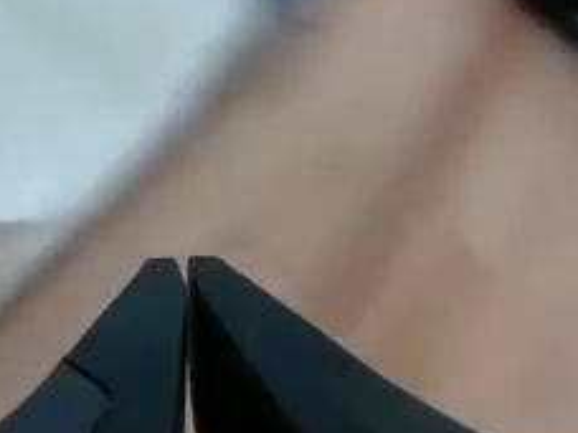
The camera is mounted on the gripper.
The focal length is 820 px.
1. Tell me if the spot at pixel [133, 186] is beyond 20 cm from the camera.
yes
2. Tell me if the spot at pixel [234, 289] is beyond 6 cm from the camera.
yes
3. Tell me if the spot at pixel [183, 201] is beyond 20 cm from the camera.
yes
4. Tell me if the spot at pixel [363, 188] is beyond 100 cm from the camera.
no
